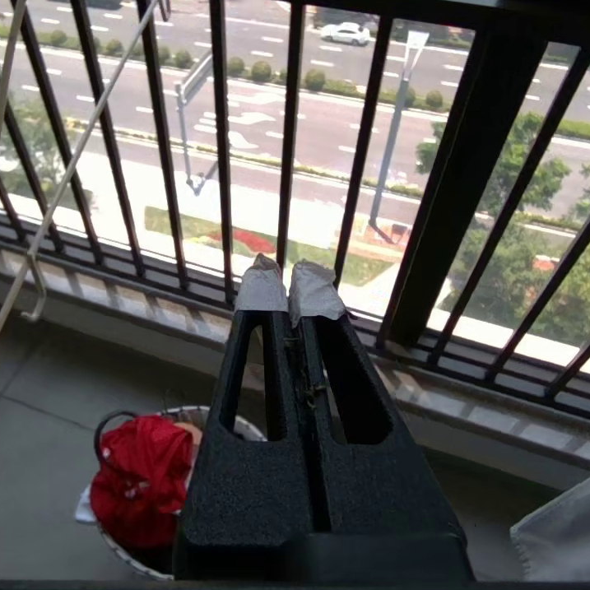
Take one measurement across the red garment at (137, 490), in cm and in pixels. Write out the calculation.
Physical span ≈ 24.2 cm
Endpoints: (126, 546), (154, 416)
Apparent span = √((154 − 126)² + (546 − 416)²) = 133 px
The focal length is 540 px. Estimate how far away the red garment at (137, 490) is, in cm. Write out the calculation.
Depth = focal length × physical span / apparent span = 540 × 24.2 / 133 = 98.3 cm
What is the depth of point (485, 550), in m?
1.245
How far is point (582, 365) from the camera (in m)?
1.057
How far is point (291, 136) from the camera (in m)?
0.912
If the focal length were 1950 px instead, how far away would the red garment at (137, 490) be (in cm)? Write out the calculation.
Depth = focal length × physical span / apparent span = 1950 × 24.2 / 133 = 354.8 cm
